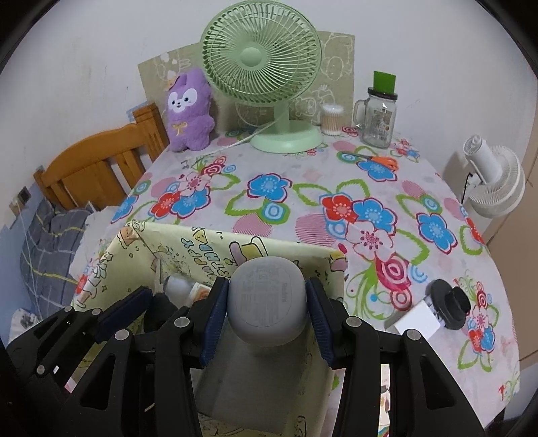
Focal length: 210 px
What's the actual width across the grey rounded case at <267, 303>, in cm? 4.2 cm
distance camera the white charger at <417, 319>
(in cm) 14.8 cm
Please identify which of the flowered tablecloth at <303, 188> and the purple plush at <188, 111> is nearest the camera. The flowered tablecloth
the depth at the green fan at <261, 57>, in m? 0.239 m
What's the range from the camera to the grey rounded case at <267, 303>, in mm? 101 mm
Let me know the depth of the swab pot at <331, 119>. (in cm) 44.0 cm
